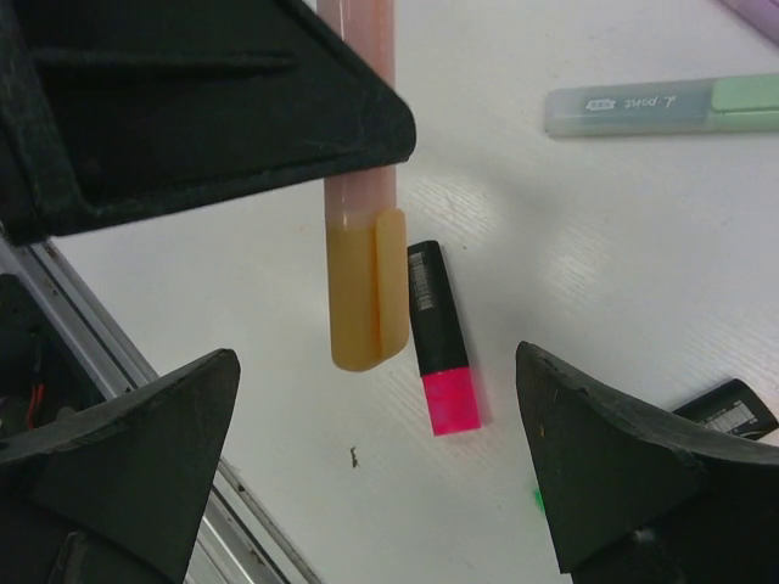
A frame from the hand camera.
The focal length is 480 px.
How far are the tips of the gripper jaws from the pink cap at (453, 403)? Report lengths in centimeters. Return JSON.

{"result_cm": 11.1}

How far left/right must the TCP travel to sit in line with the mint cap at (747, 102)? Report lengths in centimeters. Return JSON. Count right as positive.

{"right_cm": 16.0}

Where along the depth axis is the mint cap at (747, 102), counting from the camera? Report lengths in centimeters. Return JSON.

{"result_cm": 20.5}

